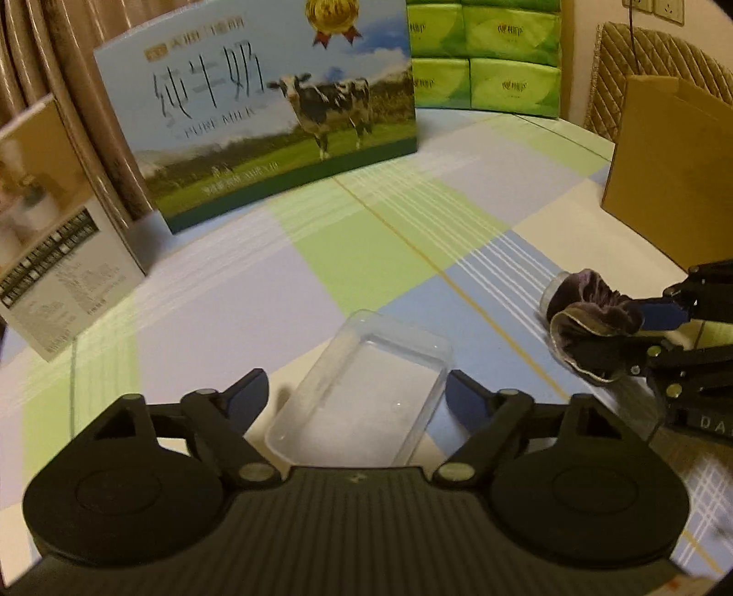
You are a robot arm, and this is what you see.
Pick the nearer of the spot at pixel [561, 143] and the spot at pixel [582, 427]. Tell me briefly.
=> The spot at pixel [582, 427], it seems.
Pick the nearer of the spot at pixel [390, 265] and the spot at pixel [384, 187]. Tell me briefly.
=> The spot at pixel [390, 265], it seems.
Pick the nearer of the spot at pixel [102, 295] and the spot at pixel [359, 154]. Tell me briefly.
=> The spot at pixel [102, 295], it seems.
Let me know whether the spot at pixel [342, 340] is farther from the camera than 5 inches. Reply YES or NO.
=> YES
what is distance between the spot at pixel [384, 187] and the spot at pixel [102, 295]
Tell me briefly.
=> Close to 10.5 inches.
